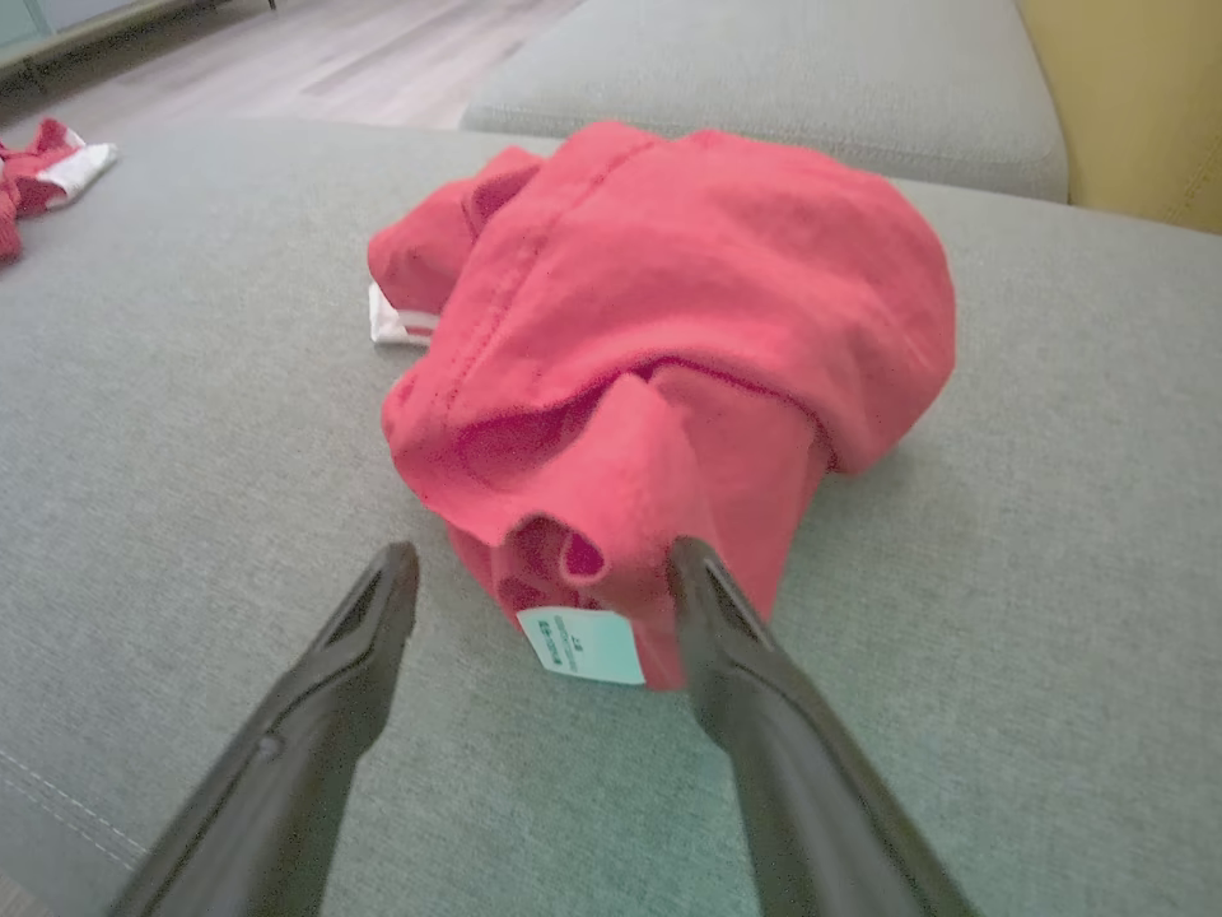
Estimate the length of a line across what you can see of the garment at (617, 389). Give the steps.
Actual size ≈ 15.4 cm
Endpoints: (447, 523), (884, 181)
Size in pixels = √((884 − 447)² + (523 − 181)²) = 555 px
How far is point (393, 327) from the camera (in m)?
0.270
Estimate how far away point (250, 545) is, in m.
0.224
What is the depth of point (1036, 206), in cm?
33.8
